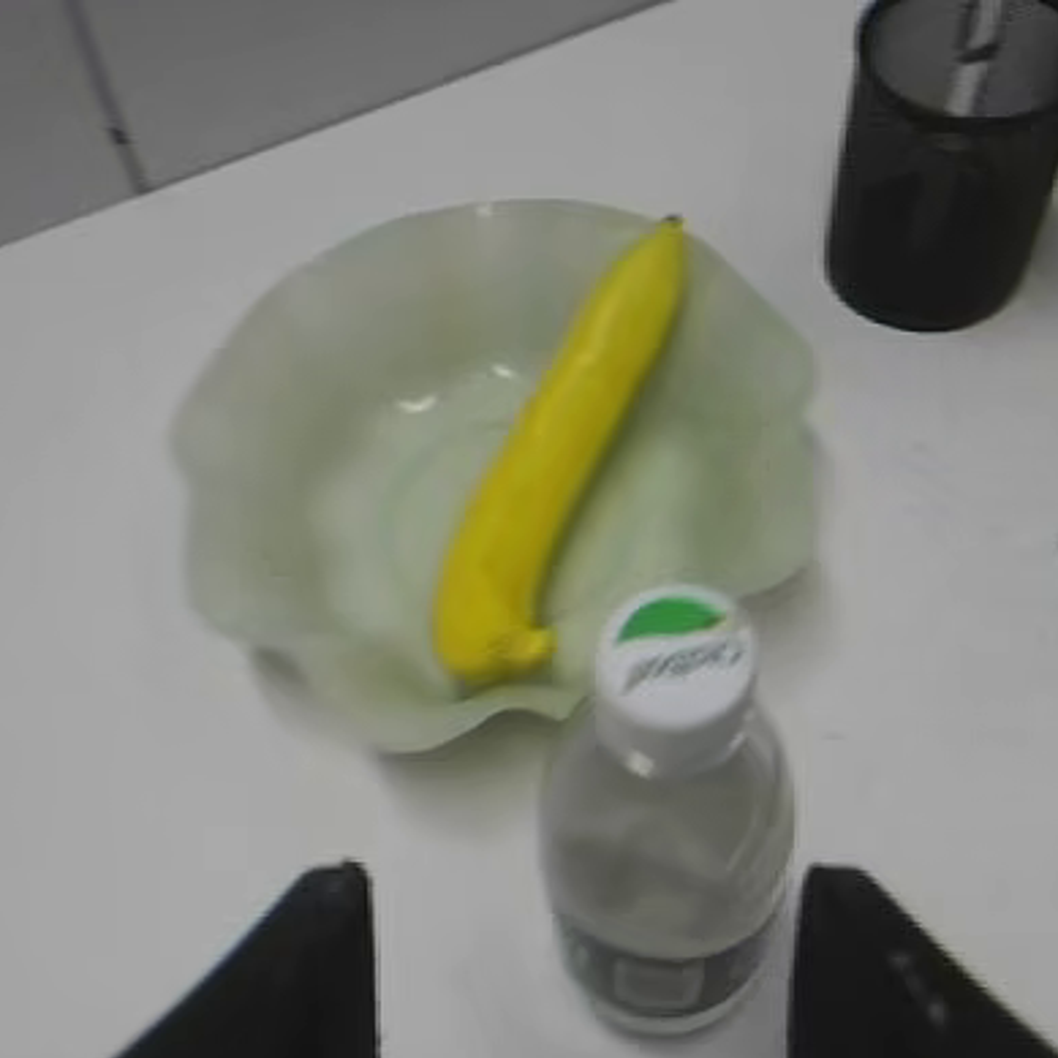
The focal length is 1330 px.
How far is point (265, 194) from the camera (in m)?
0.574
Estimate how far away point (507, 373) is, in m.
0.502
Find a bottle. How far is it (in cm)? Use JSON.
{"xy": [664, 795], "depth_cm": 26.5}
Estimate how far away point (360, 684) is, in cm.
40.4
